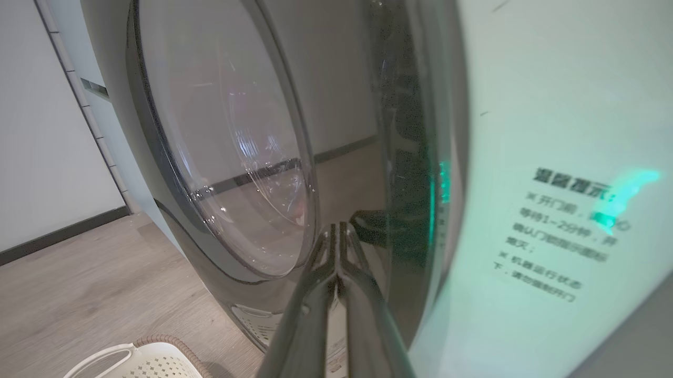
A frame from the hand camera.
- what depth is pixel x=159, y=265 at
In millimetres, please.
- About 749 millimetres.
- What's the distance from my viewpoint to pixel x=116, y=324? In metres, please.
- I'd estimate 0.578 metres.
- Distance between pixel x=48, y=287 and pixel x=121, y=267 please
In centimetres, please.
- It's about 17.4 centimetres.
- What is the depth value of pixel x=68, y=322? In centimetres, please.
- Close to 56.9 centimetres.
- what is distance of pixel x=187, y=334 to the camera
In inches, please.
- It's 22.5 inches away.
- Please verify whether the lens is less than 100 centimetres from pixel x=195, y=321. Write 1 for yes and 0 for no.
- 1
